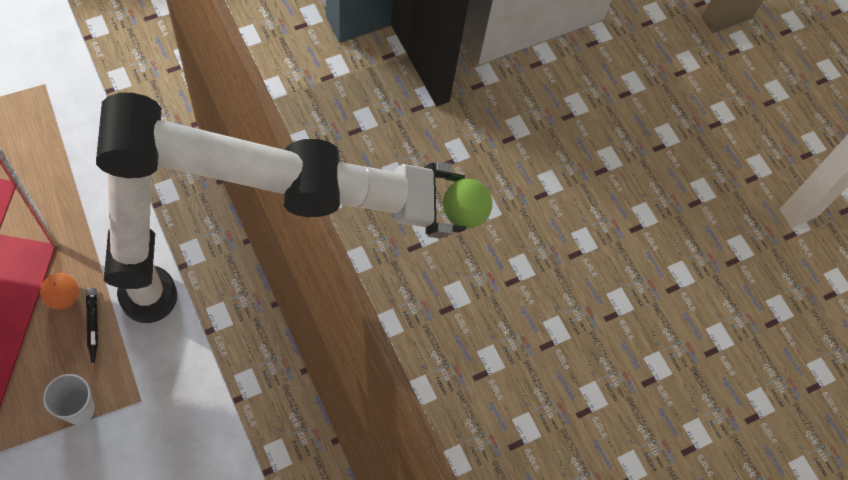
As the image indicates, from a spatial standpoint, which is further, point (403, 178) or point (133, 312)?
point (133, 312)

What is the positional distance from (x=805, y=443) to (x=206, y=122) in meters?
1.783

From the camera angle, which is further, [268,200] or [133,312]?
[268,200]

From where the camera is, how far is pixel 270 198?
1952 millimetres

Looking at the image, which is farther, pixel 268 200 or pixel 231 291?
pixel 231 291

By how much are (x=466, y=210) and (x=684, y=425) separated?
1.456 meters

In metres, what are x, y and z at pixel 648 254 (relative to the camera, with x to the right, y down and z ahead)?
(0.635, 0.041, 2.807)

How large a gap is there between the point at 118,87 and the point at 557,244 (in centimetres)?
135.1

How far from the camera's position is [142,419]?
1621mm

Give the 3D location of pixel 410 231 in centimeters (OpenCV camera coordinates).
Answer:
(-3.8, -2.4, 277.8)

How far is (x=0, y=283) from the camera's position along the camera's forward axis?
66.54 inches

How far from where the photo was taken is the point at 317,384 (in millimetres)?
2480

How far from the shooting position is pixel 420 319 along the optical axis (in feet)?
8.764

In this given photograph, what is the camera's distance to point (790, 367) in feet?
8.852

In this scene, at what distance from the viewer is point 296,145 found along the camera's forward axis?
1.299 meters

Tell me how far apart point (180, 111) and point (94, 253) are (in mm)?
1220

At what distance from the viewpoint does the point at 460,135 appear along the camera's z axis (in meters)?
2.920

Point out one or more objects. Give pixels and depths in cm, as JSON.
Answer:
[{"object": "marker", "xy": [92, 323], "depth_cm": 166.2}]
